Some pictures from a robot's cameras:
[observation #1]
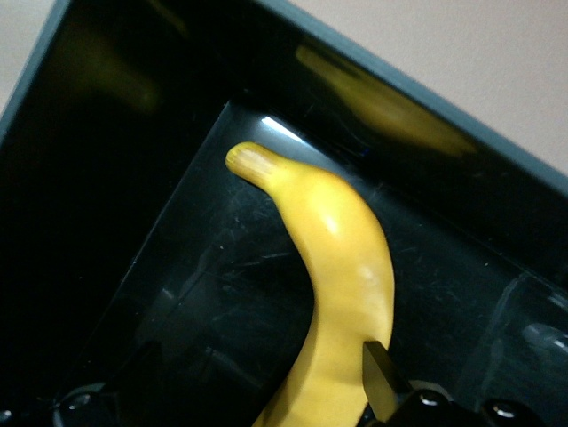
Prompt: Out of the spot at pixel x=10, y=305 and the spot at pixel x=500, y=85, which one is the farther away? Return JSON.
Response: {"result": "spot at pixel x=500, y=85"}

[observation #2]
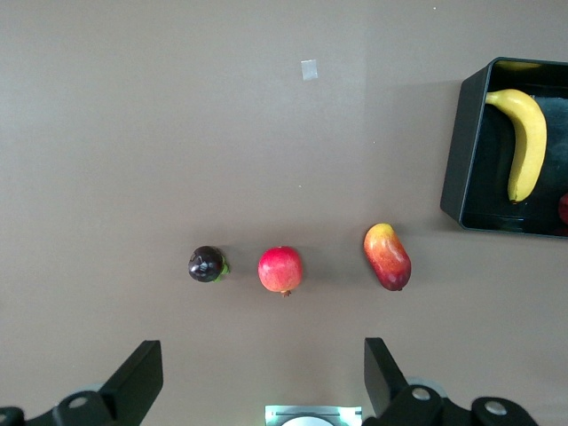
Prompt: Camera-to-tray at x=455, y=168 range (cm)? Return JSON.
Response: {"result_cm": 54.9}

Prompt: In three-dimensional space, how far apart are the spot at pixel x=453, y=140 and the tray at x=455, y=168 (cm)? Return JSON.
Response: {"result_cm": 5.5}

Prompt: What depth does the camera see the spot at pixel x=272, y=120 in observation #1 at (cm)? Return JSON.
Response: {"result_cm": 17.4}

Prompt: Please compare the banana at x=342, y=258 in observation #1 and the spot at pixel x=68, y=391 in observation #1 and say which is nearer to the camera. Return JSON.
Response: {"result": "banana at x=342, y=258 in observation #1"}

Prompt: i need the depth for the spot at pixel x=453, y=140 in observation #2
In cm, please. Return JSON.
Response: {"result_cm": 56.9}

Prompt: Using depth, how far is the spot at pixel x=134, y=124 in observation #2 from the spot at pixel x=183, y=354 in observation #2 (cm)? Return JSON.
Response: {"result_cm": 44.5}

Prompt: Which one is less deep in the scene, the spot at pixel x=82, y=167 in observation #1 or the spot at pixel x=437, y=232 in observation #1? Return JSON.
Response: {"result": "spot at pixel x=82, y=167 in observation #1"}

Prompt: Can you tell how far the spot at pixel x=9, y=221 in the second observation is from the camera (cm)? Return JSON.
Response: {"result_cm": 63.1}

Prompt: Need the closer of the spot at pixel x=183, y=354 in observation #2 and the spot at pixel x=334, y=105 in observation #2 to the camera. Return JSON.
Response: {"result": "spot at pixel x=334, y=105 in observation #2"}

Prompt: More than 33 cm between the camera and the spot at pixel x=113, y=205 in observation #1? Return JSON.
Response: {"result": false}

